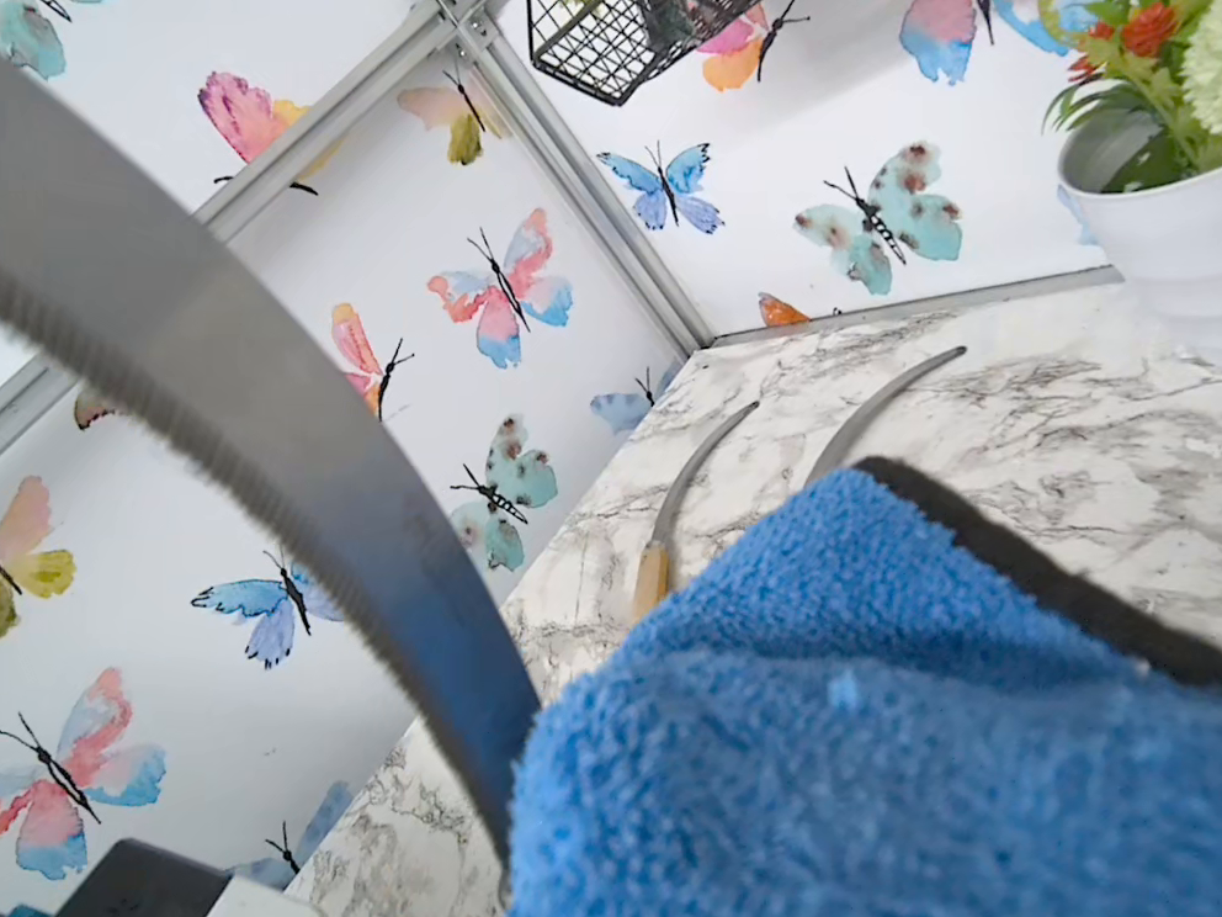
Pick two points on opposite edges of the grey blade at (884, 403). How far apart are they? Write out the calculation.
Physical size ≈ 11.9 cm
Edge pixels: (810, 471), (942, 351)
Size in pixels = sqrt((942 - 810)^2 + (471 - 351)^2) = 178 px
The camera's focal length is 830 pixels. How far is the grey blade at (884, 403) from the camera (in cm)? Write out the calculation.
Distance = focal length * physical size / size in pixels = 830 * 11.9 / 178 = 55.5 cm
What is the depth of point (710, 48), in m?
0.636
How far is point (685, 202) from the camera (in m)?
0.769
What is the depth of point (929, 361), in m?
0.563
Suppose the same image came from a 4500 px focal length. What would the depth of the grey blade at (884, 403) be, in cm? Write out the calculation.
Distance = focal length * physical size / size in pixels = 4500 * 11.9 / 178 = 300.8 cm
